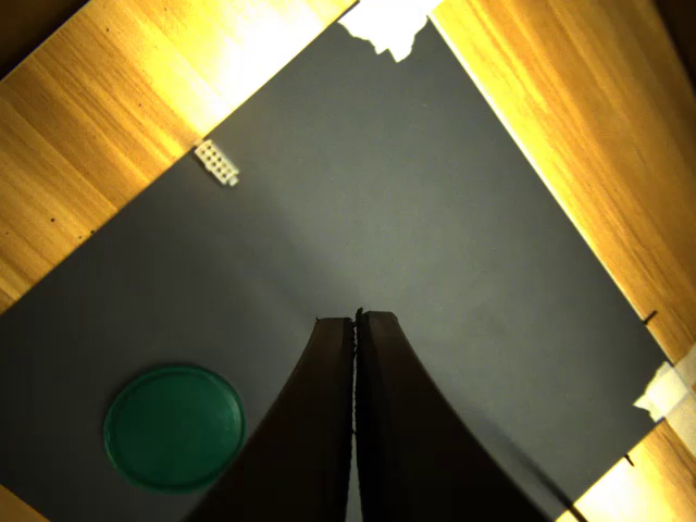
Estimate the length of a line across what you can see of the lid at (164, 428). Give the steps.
True size ≈ 7.7 cm
Edge pixels: (103, 428), (245, 428)
Size in pixels = 245 - 103 = 142 px
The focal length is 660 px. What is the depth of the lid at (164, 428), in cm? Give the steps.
Depth = focal length * true size / size in pixels = 660 * 7.7 / 142 = 35.8 cm
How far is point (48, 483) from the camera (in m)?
0.371
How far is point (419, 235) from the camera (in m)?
0.395
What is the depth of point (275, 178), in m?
0.376
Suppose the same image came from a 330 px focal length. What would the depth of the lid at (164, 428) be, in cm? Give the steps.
Depth = focal length * true size / size in pixels = 330 * 7.7 / 142 = 17.9 cm
